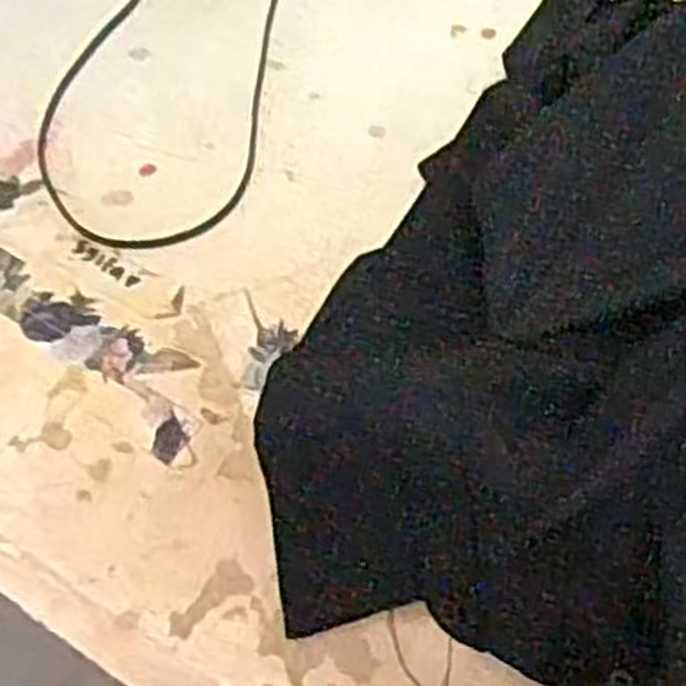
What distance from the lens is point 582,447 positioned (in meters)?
0.39

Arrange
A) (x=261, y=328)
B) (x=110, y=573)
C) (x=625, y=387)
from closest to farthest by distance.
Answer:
(x=625, y=387) → (x=110, y=573) → (x=261, y=328)

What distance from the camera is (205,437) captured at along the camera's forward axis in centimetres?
45.3

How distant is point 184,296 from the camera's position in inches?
19.57

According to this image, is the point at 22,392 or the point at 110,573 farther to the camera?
the point at 22,392

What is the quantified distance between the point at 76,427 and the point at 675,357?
271 mm

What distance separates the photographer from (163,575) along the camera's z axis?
0.42m

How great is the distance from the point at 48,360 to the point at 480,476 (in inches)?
8.71

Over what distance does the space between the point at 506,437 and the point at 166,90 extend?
0.31 meters

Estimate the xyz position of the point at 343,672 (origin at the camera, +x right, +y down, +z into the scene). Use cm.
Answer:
(0.1, 13.0, 38.1)

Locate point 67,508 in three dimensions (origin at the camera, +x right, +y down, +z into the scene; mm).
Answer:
(-117, 73, 447)

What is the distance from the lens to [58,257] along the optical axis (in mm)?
527

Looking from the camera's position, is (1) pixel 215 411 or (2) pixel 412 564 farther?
(1) pixel 215 411

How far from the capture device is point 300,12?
1.976 feet

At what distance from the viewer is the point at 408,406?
39.7 cm

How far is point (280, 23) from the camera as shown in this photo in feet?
1.97

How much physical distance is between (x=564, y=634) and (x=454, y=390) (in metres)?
0.11

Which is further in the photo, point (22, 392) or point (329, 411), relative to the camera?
point (22, 392)

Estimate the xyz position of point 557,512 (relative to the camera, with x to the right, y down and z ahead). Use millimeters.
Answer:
(87, 69, 382)

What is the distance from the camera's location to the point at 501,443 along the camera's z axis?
1.287 ft

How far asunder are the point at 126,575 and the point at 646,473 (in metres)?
0.22

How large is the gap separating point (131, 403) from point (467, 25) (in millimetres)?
294

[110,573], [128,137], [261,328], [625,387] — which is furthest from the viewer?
[128,137]
